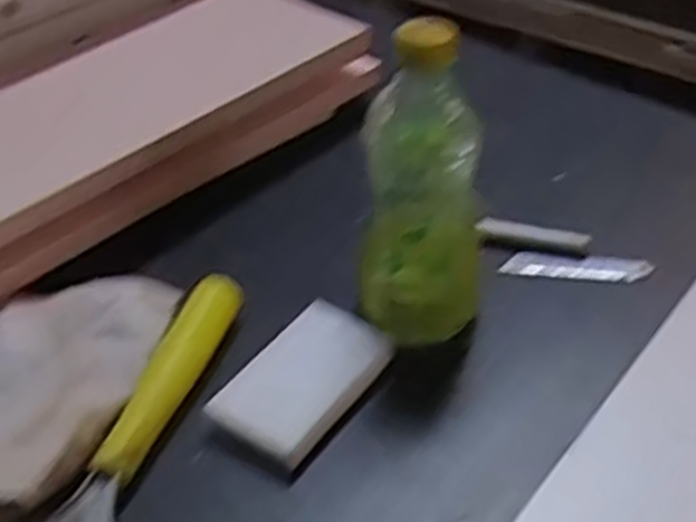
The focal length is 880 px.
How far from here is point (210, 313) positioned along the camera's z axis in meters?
0.541

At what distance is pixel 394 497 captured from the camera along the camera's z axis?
46.5 centimetres

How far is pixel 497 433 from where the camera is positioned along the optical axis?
506mm

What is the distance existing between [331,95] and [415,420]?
0.314m

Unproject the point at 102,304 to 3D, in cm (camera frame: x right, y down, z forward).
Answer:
(-15.0, 2.7, 55.1)

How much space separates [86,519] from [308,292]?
0.649 ft

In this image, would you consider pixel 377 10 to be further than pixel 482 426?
Yes

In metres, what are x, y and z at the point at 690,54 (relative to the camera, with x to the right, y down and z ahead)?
(0.914, -0.552, 2.284)

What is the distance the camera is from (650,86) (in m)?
2.393

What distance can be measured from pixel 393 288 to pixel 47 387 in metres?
0.200

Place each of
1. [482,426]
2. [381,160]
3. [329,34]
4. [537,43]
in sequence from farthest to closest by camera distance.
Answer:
[537,43] → [329,34] → [482,426] → [381,160]

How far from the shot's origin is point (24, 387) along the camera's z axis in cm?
49.5

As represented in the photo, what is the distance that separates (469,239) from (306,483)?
0.520 feet

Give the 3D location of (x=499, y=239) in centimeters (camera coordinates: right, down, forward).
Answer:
(10.7, -1.5, 61.4)

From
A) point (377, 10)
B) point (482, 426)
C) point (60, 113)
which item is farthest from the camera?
point (377, 10)

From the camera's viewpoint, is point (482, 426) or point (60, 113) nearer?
point (482, 426)

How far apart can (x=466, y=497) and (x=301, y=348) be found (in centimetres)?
12.5

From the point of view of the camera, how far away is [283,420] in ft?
1.572

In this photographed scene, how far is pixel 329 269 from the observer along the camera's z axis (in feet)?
1.904

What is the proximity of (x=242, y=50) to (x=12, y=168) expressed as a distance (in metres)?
0.280

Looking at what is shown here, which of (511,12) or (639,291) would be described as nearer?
(639,291)

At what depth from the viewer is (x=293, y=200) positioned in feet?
2.075

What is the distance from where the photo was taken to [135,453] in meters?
0.472
